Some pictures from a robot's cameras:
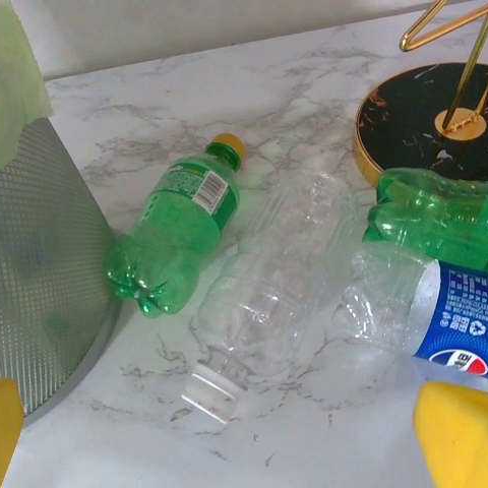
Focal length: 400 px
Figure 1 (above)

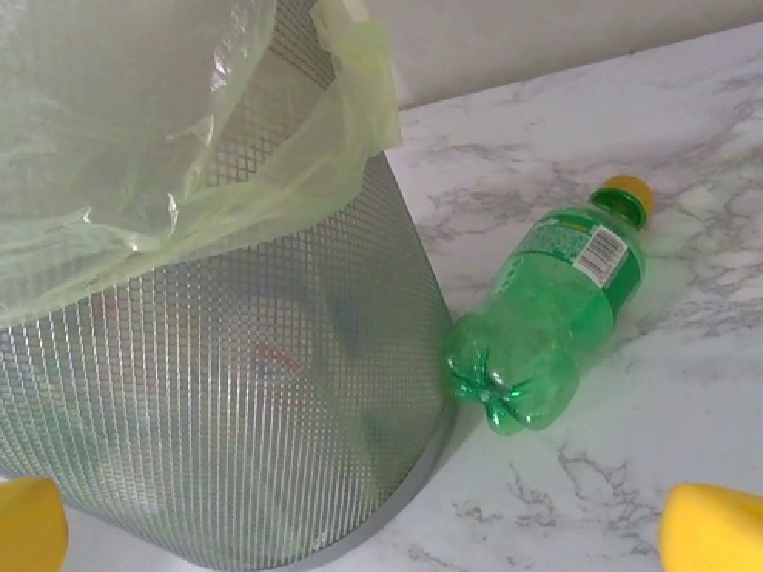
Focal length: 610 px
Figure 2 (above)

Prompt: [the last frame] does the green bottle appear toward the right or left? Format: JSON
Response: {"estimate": "right"}

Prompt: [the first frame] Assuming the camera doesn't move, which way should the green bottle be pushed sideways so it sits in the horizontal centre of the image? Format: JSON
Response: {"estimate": "right"}

